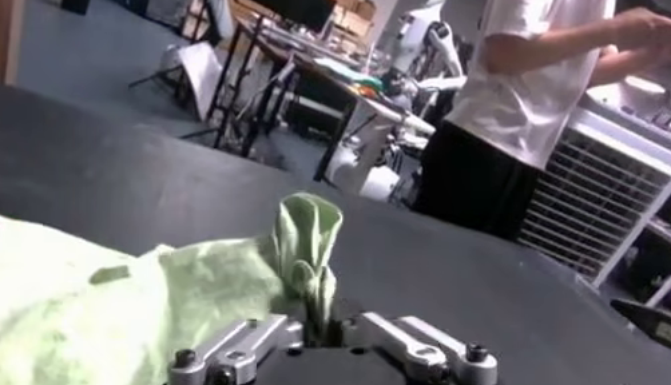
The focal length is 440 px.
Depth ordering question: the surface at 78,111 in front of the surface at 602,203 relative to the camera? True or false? true
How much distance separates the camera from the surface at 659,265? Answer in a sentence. The distance between the lens and the surface at 659,265 is 384 cm.
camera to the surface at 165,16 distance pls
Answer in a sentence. The distance from the camera to the surface at 165,16 comes out to 578 cm.
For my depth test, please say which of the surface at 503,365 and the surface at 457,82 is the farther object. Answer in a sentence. Comparing the surface at 457,82 and the surface at 503,365, the more distant object is the surface at 457,82.
